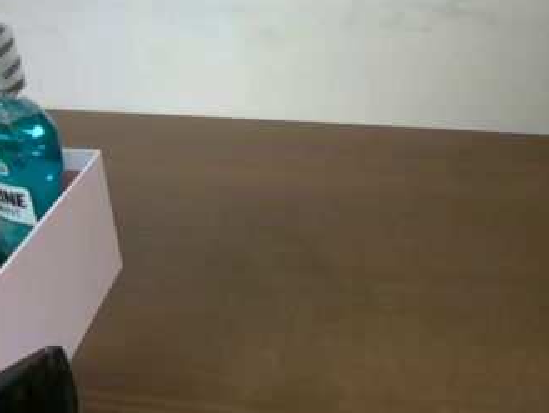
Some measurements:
Q: Is the gripper going to be short of the soap box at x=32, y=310 even after moving 200 mm in the direction it points?
A: No.
Q: Sideways adjustment for the soap box? Answer in mm.
A: left 152
Q: For alignment with the mouthwash bottle at x=7, y=131, what lateral step should the arm take? Answer in mm.
A: left 179
Q: How far in front of the end effector tip, along its axis, is the mouthwash bottle at x=7, y=131? Answer in mm. Number only.
A: 204
